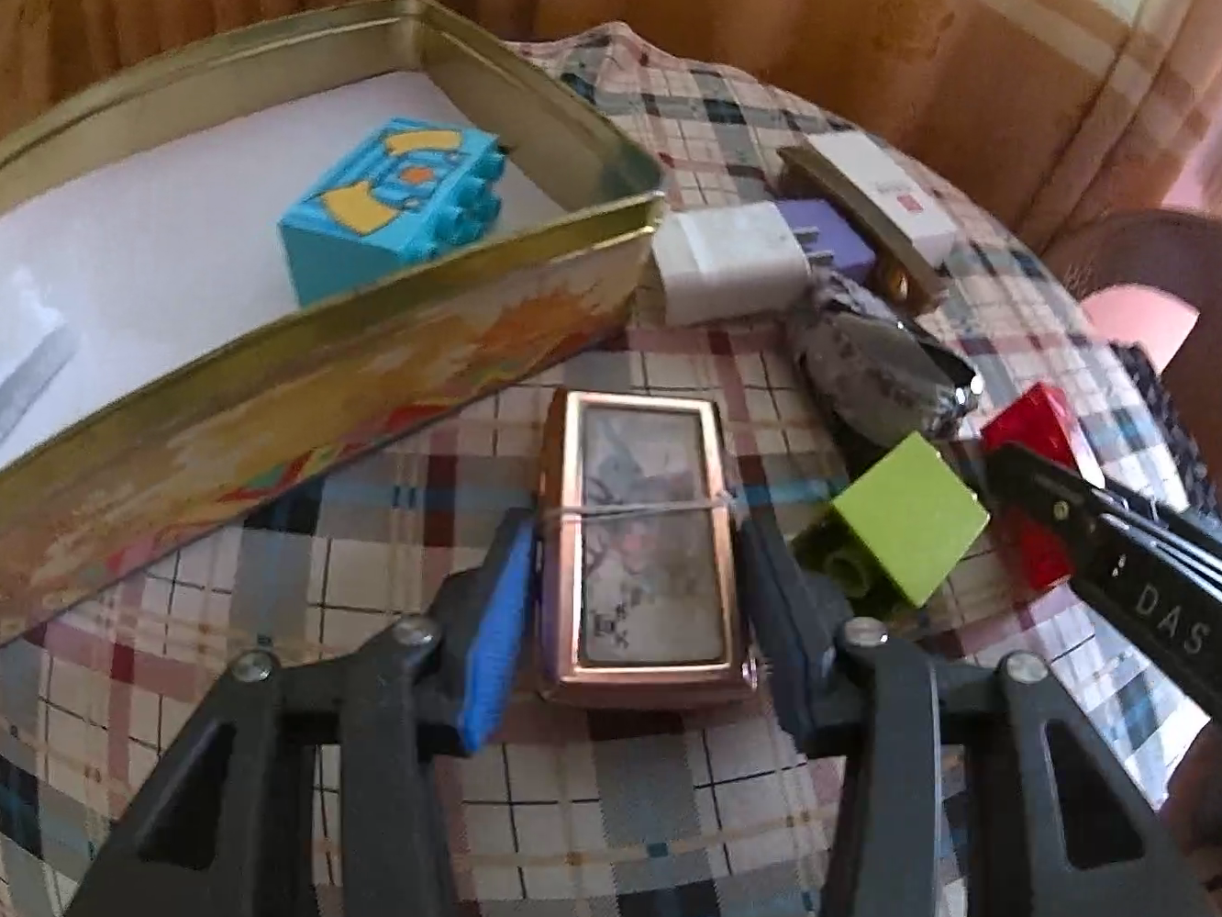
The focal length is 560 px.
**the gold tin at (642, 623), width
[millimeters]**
Roughly 38 millimeters

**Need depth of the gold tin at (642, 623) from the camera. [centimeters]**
Roughly 9.7 centimeters

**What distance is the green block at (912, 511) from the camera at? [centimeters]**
Roughly 11.6 centimeters

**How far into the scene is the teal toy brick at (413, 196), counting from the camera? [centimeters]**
Roughly 13.0 centimeters

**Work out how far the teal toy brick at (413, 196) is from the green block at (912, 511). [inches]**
Roughly 5.7 inches

